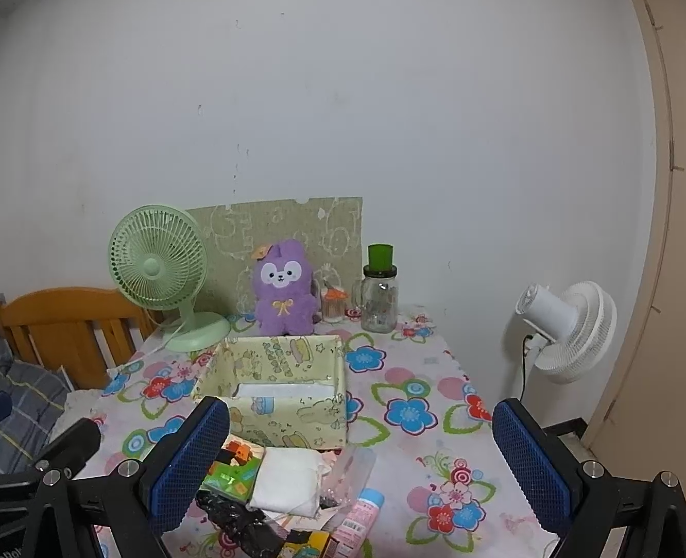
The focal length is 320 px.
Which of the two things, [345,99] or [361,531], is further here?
[345,99]

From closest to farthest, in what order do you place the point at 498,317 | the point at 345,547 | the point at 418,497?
the point at 345,547 → the point at 418,497 → the point at 498,317

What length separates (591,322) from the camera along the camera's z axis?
582 mm

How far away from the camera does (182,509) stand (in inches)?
2.45

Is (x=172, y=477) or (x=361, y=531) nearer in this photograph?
(x=172, y=477)

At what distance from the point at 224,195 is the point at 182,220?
20.3 cm

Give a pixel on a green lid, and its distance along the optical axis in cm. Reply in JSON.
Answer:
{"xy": [380, 257], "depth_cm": 65.0}

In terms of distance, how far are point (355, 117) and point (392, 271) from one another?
37.1cm

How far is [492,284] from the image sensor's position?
2.692 feet

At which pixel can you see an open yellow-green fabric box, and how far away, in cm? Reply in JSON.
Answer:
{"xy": [275, 385], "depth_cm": 50.4}

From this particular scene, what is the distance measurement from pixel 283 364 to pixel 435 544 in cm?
35.2

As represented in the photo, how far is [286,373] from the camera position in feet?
1.641

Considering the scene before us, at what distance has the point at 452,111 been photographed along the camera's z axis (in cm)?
67.1

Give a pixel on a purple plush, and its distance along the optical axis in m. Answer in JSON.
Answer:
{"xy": [286, 287], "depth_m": 0.678}

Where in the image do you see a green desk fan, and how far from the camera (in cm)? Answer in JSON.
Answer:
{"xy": [162, 276], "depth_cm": 53.5}

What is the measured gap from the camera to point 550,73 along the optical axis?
619mm

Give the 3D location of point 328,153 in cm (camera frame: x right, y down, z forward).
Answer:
(-3.6, -29.3, 69.8)

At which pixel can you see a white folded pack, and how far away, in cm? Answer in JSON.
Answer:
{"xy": [288, 480], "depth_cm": 29.5}

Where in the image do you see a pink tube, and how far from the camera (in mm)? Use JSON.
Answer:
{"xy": [360, 516], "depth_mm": 260}

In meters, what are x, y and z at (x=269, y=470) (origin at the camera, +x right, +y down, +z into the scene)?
(-0.087, 0.215, 0.306)

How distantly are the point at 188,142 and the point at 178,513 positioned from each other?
79.4 centimetres

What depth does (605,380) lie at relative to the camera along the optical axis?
999 mm

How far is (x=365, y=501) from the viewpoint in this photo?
0.903ft
